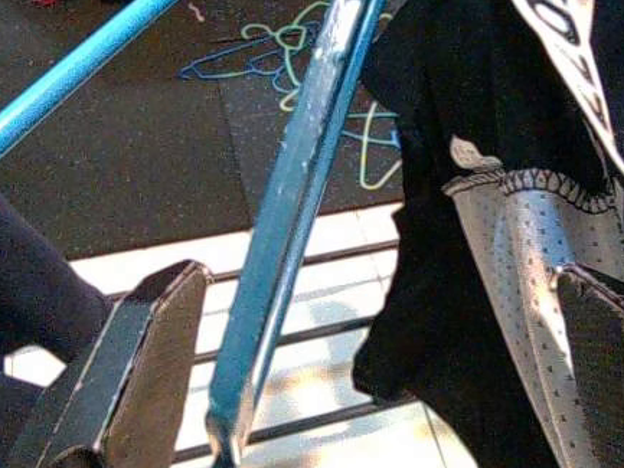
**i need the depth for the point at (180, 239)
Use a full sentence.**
The point at (180, 239) appears at a camera distance of 39.2 inches.

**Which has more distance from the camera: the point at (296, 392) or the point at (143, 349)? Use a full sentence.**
In this photo, of the point at (143, 349) and the point at (296, 392), the more distant one is the point at (296, 392).

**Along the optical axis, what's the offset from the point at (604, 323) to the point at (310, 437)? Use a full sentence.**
The depth gap between the point at (604, 323) and the farther point at (310, 437) is 29.8 inches.

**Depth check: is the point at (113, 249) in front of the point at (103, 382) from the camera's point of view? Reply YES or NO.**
NO

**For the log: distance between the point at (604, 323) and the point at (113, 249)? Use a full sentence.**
The point at (113, 249) lies at a distance from the point at (604, 323) of about 37.9 inches.

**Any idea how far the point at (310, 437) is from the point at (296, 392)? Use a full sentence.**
A straight line from the point at (310, 437) to the point at (296, 392) would be 2.6 inches long.

